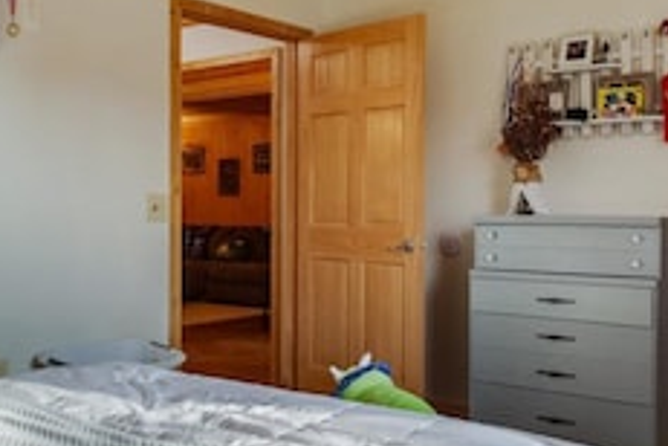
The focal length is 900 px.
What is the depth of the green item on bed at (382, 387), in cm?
239.8
